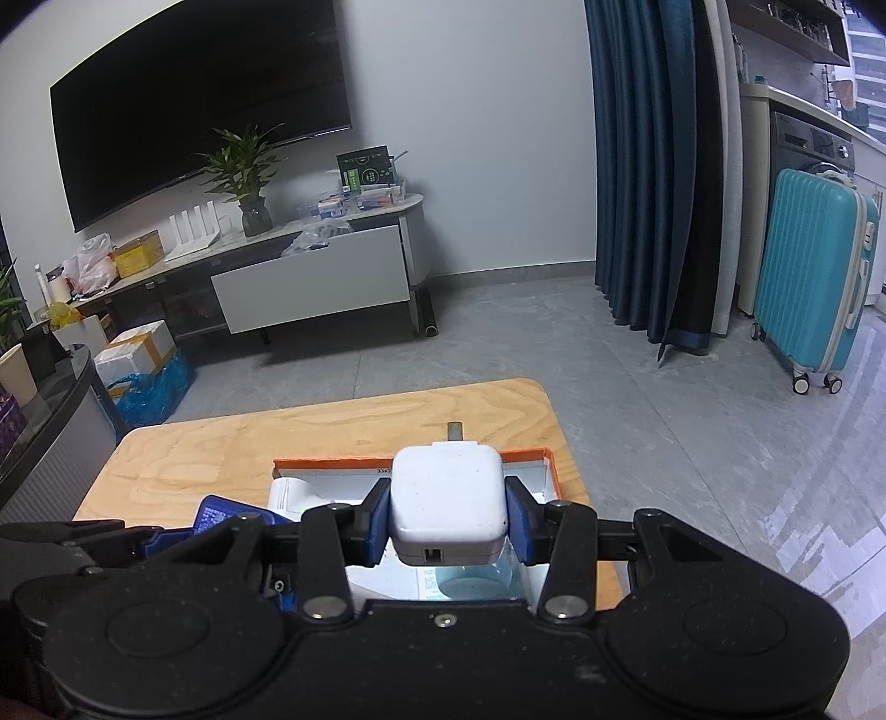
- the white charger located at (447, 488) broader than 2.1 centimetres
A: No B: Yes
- B
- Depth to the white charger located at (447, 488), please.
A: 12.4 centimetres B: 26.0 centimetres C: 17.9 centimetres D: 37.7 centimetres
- A
